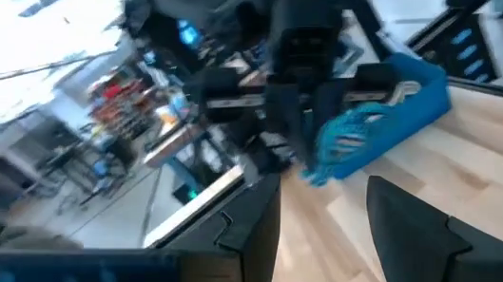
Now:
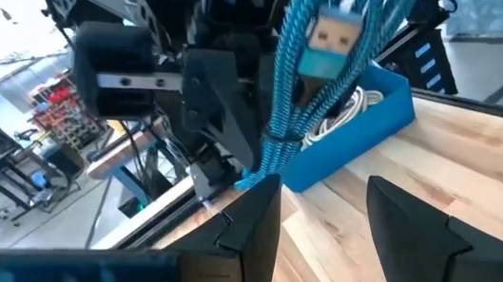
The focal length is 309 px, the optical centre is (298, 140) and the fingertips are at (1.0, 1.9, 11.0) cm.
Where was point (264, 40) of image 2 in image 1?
[322, 65]
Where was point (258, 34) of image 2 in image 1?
[316, 62]
